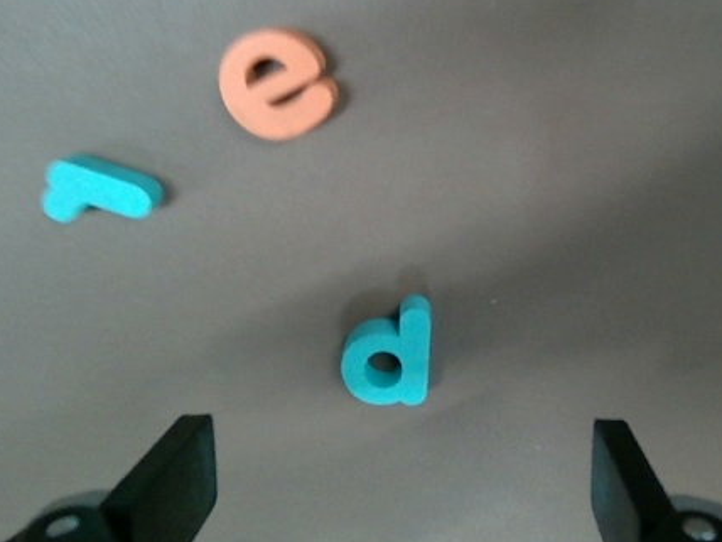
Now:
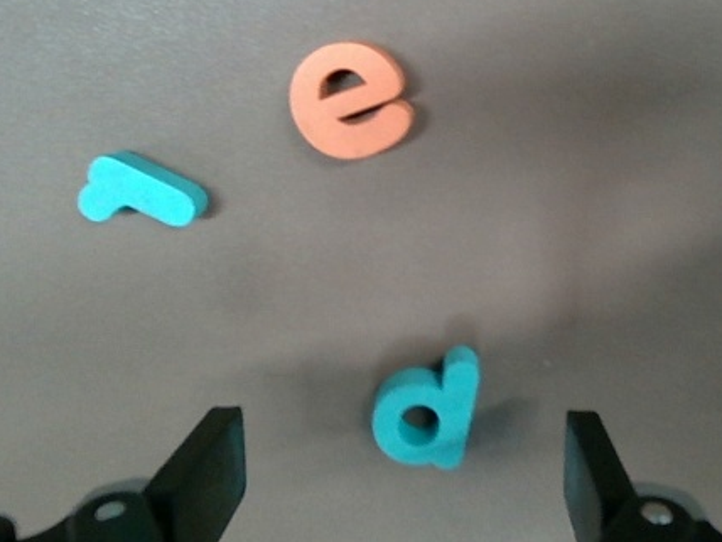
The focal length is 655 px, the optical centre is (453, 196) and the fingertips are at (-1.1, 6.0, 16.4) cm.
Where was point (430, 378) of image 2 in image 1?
[388, 326]
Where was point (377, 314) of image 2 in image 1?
[332, 275]
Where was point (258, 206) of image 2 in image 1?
[210, 190]
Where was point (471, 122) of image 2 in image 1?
[393, 89]
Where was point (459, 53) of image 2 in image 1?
[371, 27]
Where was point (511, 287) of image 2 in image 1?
[455, 235]
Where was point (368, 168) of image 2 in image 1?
[304, 144]
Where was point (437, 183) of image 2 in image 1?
[369, 150]
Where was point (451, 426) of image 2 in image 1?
[412, 367]
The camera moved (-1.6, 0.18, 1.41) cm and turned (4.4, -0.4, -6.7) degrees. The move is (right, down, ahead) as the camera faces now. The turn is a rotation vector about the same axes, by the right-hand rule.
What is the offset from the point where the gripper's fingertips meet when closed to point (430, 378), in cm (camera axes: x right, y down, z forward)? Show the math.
In image 1: (388, 326)
Lens distortion: small
With the camera's turn undone = (388, 326) rotated by (-4.4, 0.4, 6.7) degrees = (374, 371)
Disparity in x = 374 − 430 = -56 px
Pixels from centre = 374 − 453 = -79 px
Depth = (focal length × move right − pixels from centre × move ahead) ÷ disparity = (655 × (-1.6) − (-79) × 1.41) ÷ (-56) = (-1048 − (-111.39)) ÷ (-56) = -936.61 ÷ (-56) = 16.7 cm
Right of the camera = (x − centre x) × depth ÷ focal length = (430 − 453) × 16.7 ÷ 655 = -0.6 cm
Down from the camera = (y − centre y) × depth ÷ focal length = (378 − 196) × 16.7 ÷ 655 = 4.6 cm
Offset = (right, down, depth) − fingertips = (-0.6, 4.6, 16.7) − (-1.1, 6.0, 16.4) = (0.5, -1.4, 0.3) cm
Between the fingers? maybe
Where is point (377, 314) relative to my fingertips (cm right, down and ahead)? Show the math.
In image 1: (332, 275)
Lens distortion: small
With the camera's turn undone = (332, 275) rotated by (-4.4, 0.4, 6.7) degrees = (324, 312)
Disparity in x = 324 − 377 = -53 px
Pixels from centre = 324 − 453 = -129 px
Depth = (focal length × move right − pixels from centre × move ahead) ÷ disparity = (655 × (-1.6) − (-129) × 1.41) ÷ (-53) = (-1048 − (-181.89)) ÷ (-53) = -866.11 ÷ (-53) = 16.3 cm
Right of the camera = (x − centre x) × depth ÷ focal length = (377 − 453) × 16.3 ÷ 655 = -1.9 cm
Down from the camera = (y − centre y) × depth ÷ focal length = (314 − 196) × 16.3 ÷ 655 = 2.9 cm
Offset = (right, down, depth) − fingertips = (-1.9, 2.9, 16.3) − (-1.1, 6.0, 16.4) = (-0.8, -3.1, -0.1) cm
Between the fingers? no
